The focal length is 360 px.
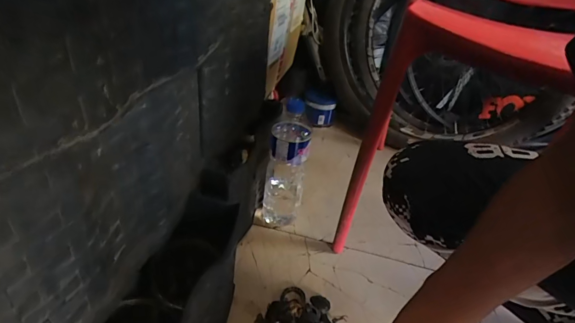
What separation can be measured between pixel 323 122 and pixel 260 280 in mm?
628

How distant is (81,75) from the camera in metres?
0.192

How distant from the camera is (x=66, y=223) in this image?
0.268m

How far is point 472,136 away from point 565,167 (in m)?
0.716

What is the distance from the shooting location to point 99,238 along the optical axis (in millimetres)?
318

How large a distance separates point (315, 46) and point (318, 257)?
0.659 meters

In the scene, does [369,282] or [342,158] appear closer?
[369,282]

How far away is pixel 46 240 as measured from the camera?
255 mm

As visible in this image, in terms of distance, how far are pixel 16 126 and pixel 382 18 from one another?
3.648ft

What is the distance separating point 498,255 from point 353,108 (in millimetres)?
838

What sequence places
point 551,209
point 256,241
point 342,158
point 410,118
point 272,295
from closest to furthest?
point 551,209
point 272,295
point 256,241
point 342,158
point 410,118

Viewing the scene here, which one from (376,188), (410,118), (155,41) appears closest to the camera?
(155,41)

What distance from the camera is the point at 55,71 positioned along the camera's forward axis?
6.95 inches

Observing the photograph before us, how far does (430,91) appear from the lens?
114.3cm

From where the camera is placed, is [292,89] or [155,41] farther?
[292,89]

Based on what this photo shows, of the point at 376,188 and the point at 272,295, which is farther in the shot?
the point at 376,188

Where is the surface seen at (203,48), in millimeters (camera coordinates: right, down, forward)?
(-77, -105, 331)

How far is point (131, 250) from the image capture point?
0.378 meters

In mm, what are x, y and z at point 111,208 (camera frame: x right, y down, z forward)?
(-164, 43, 333)

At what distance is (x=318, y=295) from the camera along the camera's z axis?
0.628 m

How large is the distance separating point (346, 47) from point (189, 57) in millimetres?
853

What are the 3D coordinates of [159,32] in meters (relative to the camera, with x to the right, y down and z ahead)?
(-0.095, -0.095, 0.265)

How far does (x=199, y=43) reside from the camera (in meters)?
0.319
